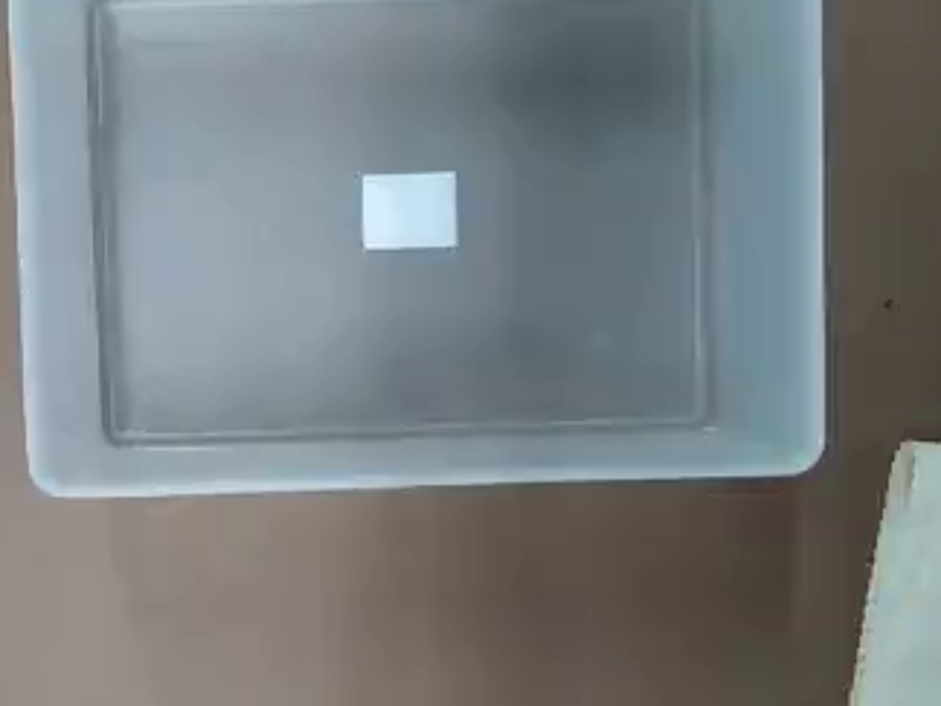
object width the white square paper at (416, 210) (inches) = 1.7
